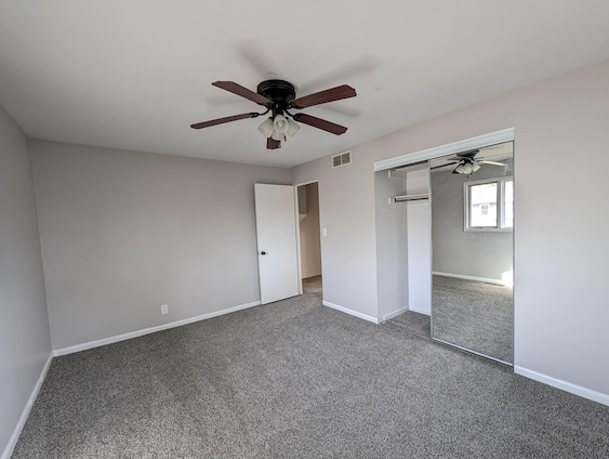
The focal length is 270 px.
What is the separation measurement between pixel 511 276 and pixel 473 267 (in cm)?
54

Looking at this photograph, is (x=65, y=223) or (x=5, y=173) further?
(x=65, y=223)

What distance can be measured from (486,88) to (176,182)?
3751 mm

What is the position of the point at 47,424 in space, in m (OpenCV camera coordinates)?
(-1.85, 1.42, 2.06)

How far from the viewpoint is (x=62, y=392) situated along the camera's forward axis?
2.46 metres

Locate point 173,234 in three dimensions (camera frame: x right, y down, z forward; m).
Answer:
(-1.81, 0.07, 3.89)

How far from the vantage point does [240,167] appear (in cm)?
445

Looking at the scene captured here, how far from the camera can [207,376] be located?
258 centimetres

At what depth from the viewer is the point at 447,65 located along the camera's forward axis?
1.82 m

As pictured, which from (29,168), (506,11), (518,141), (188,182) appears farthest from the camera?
(188,182)

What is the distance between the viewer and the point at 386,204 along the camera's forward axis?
3.60m

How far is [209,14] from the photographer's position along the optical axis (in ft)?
4.54

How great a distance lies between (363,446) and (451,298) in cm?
210

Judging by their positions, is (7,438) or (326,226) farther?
(326,226)

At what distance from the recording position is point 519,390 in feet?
6.67

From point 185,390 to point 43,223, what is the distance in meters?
2.43

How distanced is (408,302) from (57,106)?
4.42 metres

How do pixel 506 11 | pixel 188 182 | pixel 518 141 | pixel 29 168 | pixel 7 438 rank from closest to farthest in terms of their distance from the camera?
pixel 506 11 < pixel 7 438 < pixel 518 141 < pixel 29 168 < pixel 188 182

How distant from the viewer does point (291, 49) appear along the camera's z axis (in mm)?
1642

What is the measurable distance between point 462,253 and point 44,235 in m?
4.66

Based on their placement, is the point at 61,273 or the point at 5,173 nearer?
the point at 5,173

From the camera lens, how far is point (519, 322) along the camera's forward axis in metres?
2.23

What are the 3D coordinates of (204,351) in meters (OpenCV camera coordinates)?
(-1.10, 1.37, 3.08)
